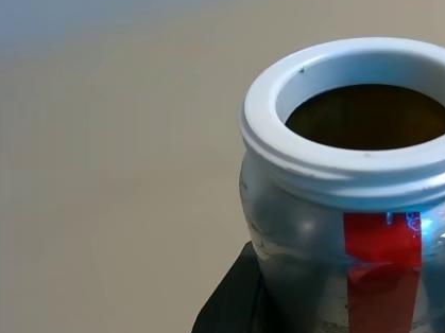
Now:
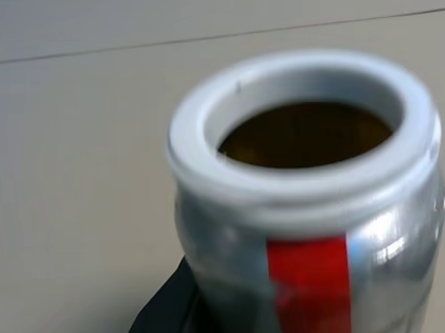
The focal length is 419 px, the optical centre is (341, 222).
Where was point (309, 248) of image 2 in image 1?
moved
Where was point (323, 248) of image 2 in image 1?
moved
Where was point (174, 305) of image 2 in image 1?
on the gripper
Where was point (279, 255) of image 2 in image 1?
moved
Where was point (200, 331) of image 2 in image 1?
on the gripper
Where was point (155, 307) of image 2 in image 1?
on the gripper
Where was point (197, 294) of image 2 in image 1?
on the gripper
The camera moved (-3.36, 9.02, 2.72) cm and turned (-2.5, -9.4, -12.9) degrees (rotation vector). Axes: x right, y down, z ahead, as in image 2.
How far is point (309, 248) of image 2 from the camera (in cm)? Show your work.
Same point in image 1: it moved, so can't triangulate
Depth: about 7.3 cm
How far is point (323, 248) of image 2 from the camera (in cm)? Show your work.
Same point in image 1: it moved, so can't triangulate
Depth: about 7.2 cm
